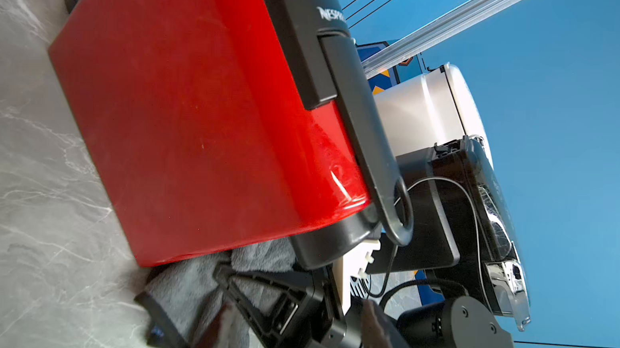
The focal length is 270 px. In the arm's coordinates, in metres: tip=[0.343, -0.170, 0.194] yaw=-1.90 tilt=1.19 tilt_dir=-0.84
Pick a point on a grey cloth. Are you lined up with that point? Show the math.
Grey cloth: at (183, 284)
Spot straight below the gripper: (111, 313)
Error right in the picture ≈ 0.039 m
Error up in the picture ≈ 0.020 m
Picture right, in the arm's axes = (cos(yaw), sin(yaw)) = (cos(-1.90), sin(-1.90)) = (-0.323, -0.946)
Picture up, in the arm's axes = (-sin(yaw), cos(yaw)) = (0.946, -0.323)
Move = error right · picture right + error up · picture up = 0.039 · (-0.323, -0.946) + 0.020 · (0.946, -0.323) = (0.006, -0.043) m
Goal = tip + move = (0.343, -0.170) + (0.006, -0.043) = (0.349, -0.213) m
Length of the move = √(0.006² + (-0.043)²) = 0.043 m
Lined up (within 0.02 m)? 0.043 ≥ 0.02, so no
